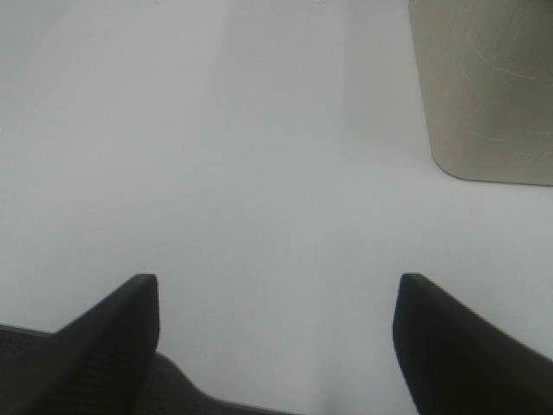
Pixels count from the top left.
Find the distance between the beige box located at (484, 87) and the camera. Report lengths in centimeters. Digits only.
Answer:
33.1
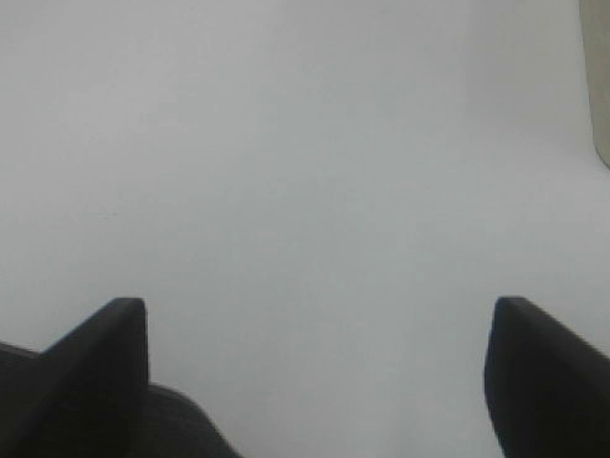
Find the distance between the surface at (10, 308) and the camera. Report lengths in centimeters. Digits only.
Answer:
35.6
